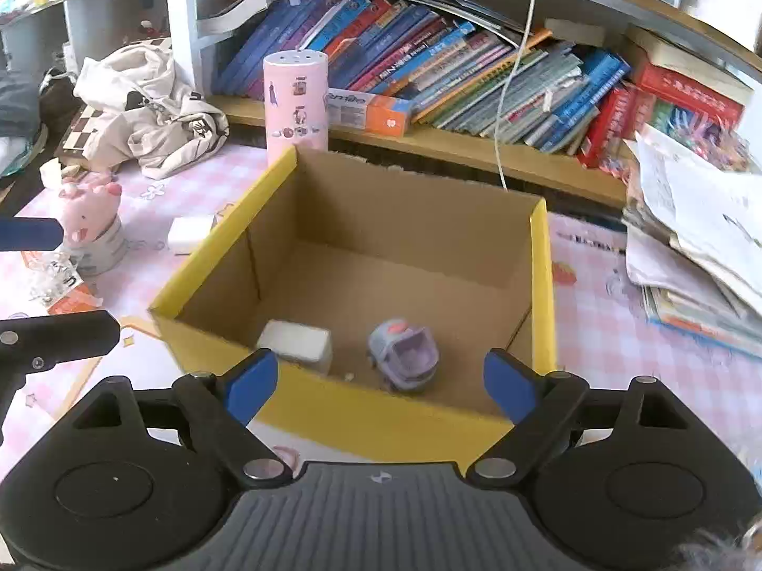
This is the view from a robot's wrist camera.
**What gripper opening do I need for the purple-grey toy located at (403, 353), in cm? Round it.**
5 centimeters, roughly.

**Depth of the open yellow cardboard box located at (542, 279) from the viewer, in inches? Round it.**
About 10 inches.

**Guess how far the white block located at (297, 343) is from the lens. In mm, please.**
Its depth is about 287 millimeters.

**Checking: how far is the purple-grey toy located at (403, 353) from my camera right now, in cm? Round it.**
Roughly 29 centimeters.

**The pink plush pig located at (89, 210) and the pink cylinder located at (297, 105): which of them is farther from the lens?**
The pink cylinder is deeper.

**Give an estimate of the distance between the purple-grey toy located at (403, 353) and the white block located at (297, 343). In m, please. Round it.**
0.08 meters or so.

